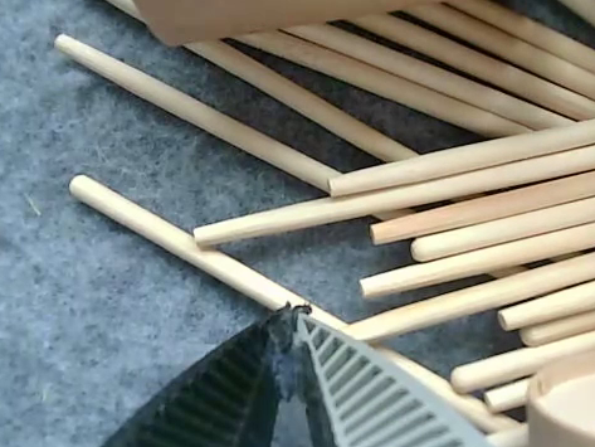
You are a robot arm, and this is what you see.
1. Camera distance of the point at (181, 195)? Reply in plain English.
It's about 13.6 cm away.
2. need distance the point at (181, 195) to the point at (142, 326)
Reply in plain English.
Approximately 3.2 cm.
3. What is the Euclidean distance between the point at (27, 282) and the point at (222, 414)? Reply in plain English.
Roughly 6.7 cm in a straight line.
